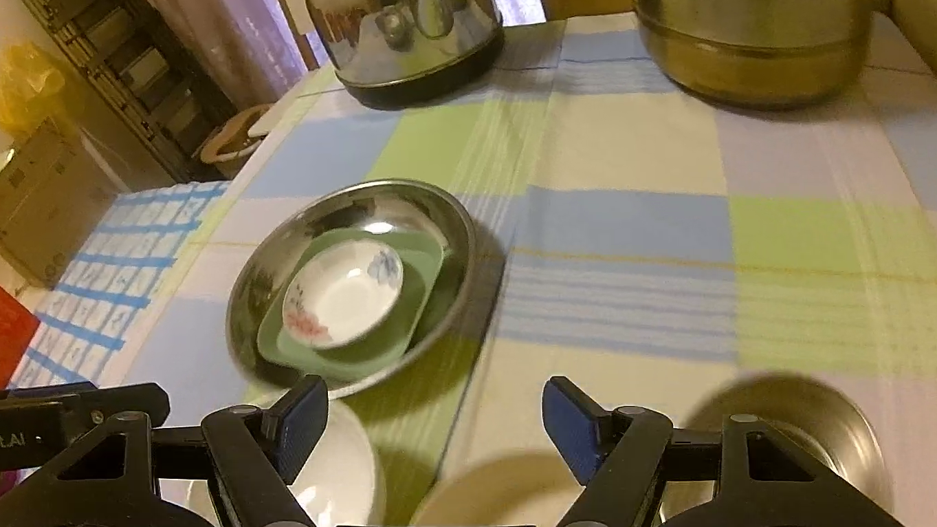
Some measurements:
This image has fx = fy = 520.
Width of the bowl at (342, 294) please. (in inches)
4.1 in

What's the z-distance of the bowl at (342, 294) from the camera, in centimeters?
41.4 cm

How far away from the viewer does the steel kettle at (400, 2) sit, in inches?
19.9 in

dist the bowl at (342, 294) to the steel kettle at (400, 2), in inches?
12.7 in

